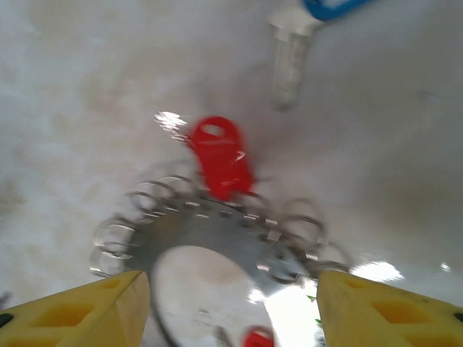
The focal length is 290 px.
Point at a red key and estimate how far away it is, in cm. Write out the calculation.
Location: (221, 155)
Edge pixels: (201, 165), (243, 148)
Size in the image = √((243 − 201)² + (165 − 148)²) = 45 px
Physical size ≈ 2.0 cm
Distance = focal length × physical size / size in the image = 290 × 2.0 / 45 = 12.9 cm
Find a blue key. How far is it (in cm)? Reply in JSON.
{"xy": [293, 50], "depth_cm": 11.7}
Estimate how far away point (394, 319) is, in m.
0.072
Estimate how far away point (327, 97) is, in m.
0.114
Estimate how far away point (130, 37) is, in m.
0.155
